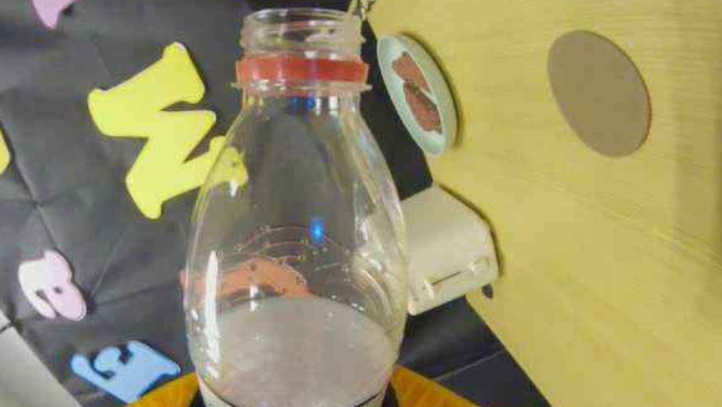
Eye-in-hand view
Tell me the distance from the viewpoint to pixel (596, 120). 0.282 meters.
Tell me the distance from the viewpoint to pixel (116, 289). 0.852 meters.
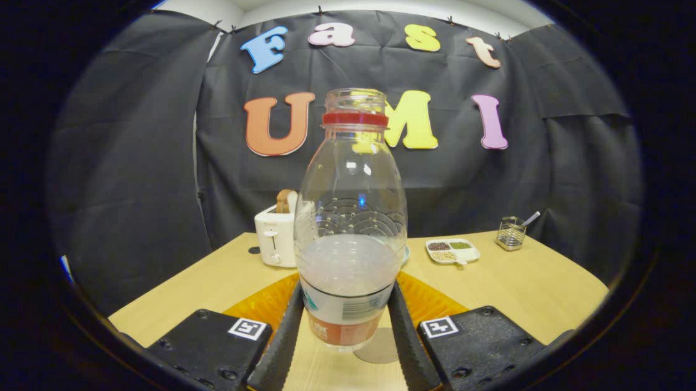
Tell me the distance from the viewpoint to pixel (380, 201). 0.090 meters.
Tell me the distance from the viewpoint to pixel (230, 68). 0.672 meters.
